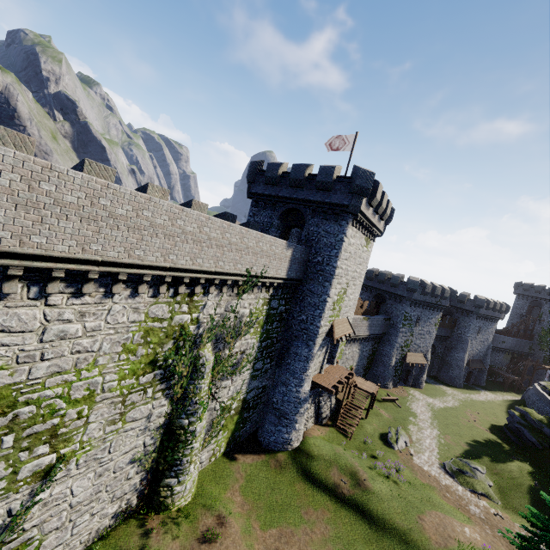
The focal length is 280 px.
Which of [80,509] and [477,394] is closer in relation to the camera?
[80,509]

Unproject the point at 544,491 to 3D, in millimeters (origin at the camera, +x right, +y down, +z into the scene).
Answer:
(24385, 19562, 24891)

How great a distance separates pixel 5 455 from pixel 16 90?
9914 cm

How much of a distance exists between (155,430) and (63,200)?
1181cm

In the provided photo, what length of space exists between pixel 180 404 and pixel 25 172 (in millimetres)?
12225

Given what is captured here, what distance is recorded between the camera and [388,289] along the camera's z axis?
43906mm

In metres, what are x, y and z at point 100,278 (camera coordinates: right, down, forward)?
(-6.26, 0.11, 9.90)

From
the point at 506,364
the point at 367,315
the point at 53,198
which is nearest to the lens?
the point at 53,198

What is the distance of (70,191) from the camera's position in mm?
8055

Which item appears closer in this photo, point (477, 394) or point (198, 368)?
point (198, 368)

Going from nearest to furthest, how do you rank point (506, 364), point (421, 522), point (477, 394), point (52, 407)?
point (52, 407)
point (421, 522)
point (477, 394)
point (506, 364)

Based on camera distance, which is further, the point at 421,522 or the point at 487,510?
the point at 487,510

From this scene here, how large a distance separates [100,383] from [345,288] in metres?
19.4

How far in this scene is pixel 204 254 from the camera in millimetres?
13047

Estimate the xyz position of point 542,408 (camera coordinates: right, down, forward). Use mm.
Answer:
(39546, 19741, 40625)

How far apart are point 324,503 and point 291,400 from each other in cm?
682

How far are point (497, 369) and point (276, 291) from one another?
2462 inches

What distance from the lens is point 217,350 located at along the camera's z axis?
16.6 m

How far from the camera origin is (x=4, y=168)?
22.4 ft

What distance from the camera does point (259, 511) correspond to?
17203 millimetres

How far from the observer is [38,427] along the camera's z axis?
31.0 ft

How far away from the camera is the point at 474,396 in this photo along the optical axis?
1912 inches

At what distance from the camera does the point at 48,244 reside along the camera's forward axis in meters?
7.96
